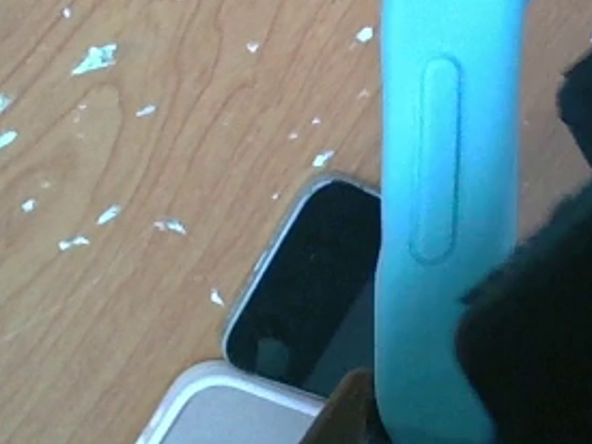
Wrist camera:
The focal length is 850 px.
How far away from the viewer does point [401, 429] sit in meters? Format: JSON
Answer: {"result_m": 0.078}
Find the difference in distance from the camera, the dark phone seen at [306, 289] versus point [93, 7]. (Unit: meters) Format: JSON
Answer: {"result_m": 0.044}
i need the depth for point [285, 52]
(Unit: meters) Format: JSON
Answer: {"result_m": 0.245}
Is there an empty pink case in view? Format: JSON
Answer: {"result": false}
